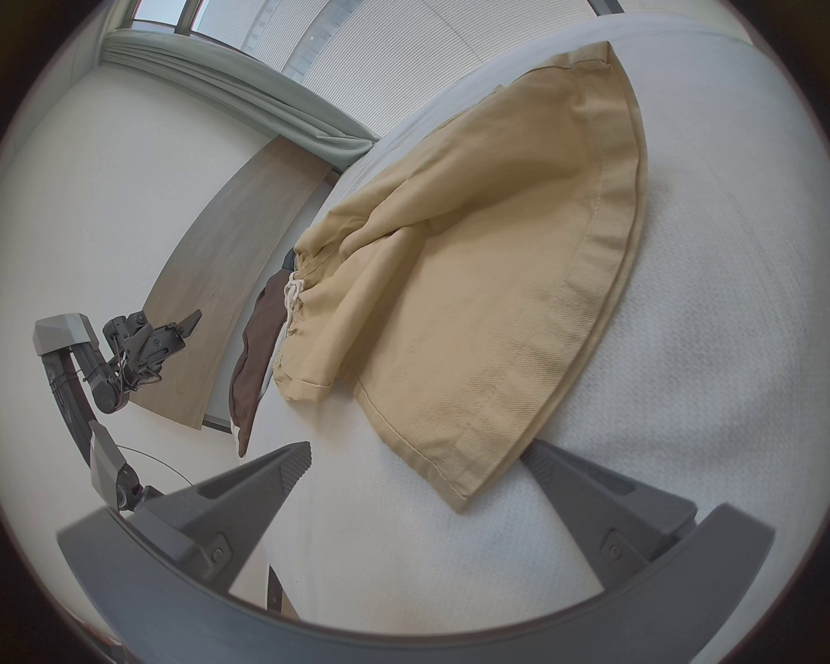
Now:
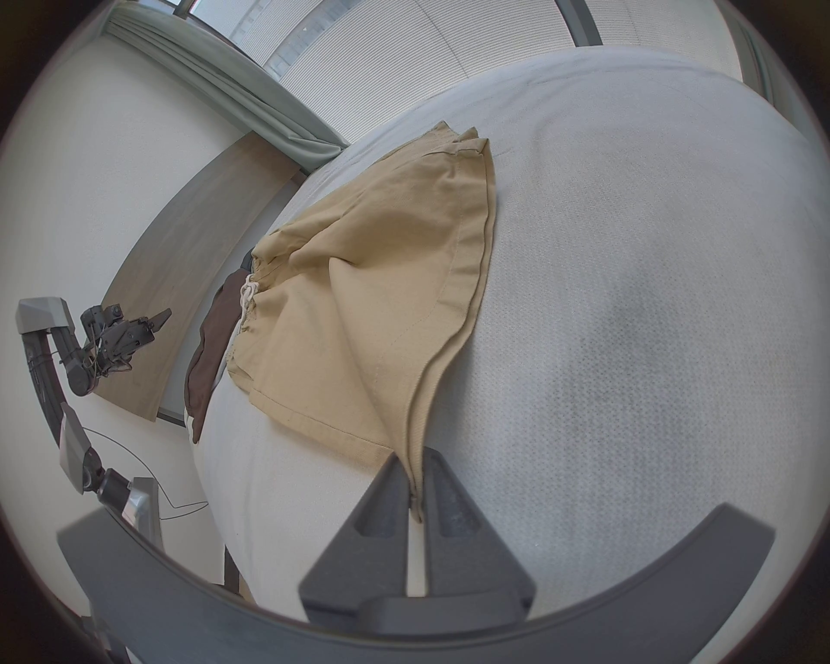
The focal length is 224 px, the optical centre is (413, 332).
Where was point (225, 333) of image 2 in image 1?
[270, 338]
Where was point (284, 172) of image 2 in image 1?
[316, 173]
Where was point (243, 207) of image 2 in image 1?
[278, 211]
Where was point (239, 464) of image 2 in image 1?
[294, 499]
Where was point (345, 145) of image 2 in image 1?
[376, 139]
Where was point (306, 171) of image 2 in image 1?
[339, 170]
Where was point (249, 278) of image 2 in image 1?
[293, 276]
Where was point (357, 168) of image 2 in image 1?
[401, 150]
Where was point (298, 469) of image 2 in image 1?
[393, 534]
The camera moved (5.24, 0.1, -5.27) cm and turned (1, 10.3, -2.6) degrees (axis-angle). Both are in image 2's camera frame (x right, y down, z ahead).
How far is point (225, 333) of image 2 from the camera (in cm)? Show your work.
Same point in image 1: (270, 338)
Lens distortion: too large to triangulate
Depth ≈ 39.2 cm
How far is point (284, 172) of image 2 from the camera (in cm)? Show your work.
Same point in image 1: (316, 173)
Lens distortion: too large to triangulate
Depth ≈ 100.8 cm
